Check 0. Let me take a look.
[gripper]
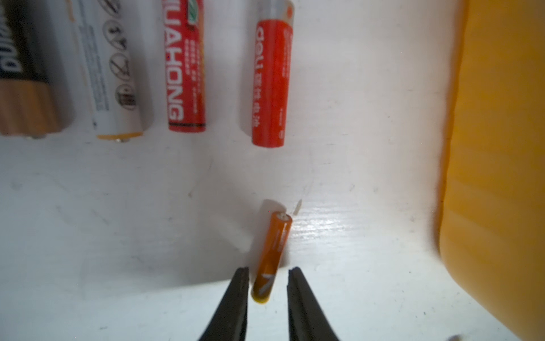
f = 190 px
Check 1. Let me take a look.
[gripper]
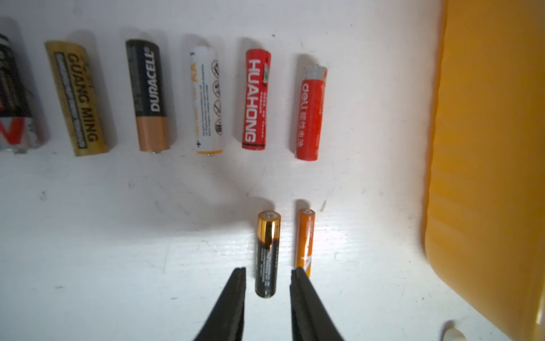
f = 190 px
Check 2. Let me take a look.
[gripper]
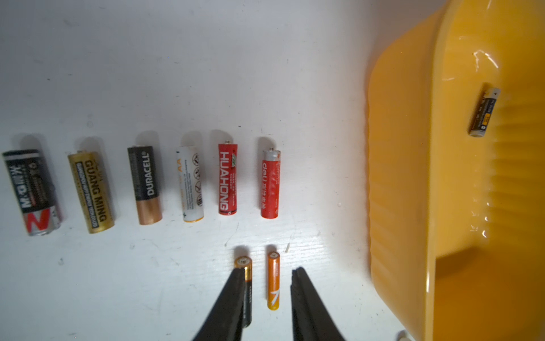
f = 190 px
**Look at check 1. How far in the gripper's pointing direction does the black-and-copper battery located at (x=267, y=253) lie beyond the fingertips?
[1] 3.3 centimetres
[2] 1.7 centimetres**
2

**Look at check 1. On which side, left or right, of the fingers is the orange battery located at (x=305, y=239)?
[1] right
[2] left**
1

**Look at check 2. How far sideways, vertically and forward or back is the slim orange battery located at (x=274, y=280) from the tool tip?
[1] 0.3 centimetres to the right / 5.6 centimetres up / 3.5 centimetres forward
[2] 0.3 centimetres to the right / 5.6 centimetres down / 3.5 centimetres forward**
2

